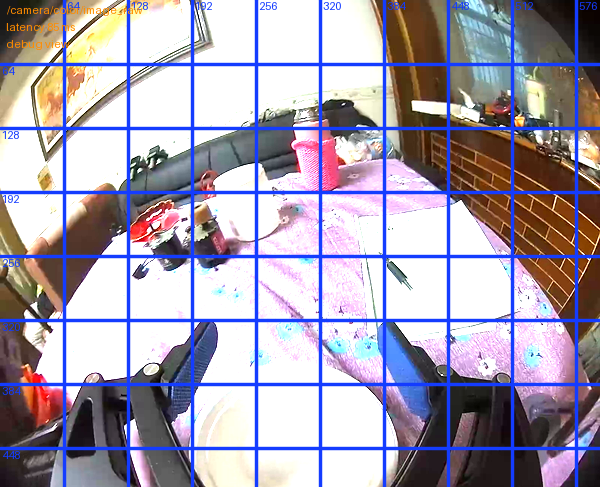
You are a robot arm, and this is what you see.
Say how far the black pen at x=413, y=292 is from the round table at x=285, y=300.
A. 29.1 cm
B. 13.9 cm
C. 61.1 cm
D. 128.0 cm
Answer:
B
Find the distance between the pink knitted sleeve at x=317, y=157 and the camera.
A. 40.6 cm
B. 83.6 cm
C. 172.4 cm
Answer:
A
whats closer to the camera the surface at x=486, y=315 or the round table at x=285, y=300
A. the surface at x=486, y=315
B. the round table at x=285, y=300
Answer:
A
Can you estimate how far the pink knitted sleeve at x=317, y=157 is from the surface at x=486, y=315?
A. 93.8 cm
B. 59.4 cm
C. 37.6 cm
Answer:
C
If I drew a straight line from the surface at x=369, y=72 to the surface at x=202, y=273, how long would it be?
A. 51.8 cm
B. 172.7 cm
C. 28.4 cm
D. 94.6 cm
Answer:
B
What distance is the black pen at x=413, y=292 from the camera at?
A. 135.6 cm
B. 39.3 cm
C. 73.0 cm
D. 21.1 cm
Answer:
D
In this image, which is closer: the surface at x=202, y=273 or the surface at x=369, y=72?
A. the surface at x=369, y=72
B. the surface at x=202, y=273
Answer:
B
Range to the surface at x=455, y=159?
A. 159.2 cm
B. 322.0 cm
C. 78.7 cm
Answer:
C
